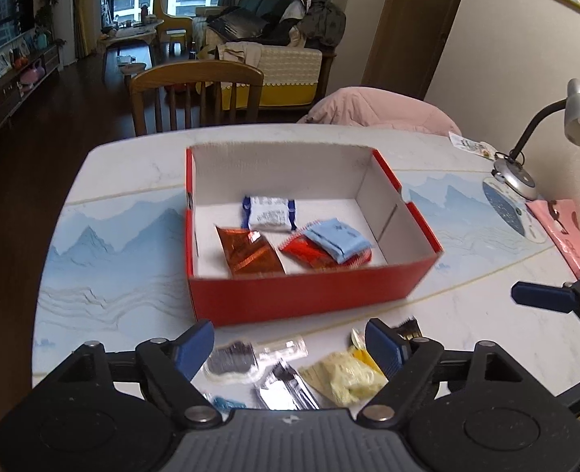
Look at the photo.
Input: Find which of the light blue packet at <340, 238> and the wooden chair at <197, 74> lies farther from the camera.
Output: The wooden chair
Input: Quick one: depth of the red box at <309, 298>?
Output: 316 millimetres
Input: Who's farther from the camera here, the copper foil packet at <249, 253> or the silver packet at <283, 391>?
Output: The copper foil packet
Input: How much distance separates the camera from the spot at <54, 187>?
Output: 1431 millimetres
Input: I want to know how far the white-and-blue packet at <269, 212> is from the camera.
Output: 444 millimetres
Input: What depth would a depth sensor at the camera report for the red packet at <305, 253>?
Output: 397 millimetres
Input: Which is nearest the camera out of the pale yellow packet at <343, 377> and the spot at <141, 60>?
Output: The pale yellow packet at <343, 377>
